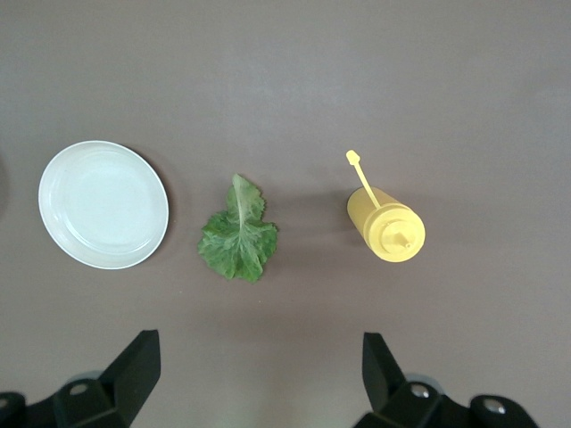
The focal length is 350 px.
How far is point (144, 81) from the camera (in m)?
0.503
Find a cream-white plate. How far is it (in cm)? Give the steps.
Pixel: (102, 198)
Edge pixels: (55, 156), (152, 253)
Size in the image = sqrt((152 - 55)**2 + (253 - 156)**2) = 137 px
Physical size ~ 20.0 cm
Distance from the camera = focal length * physical size / size in the image = 350 * 20.0 / 137 = 51.1 cm
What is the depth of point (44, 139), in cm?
52.4
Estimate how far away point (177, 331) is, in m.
0.591
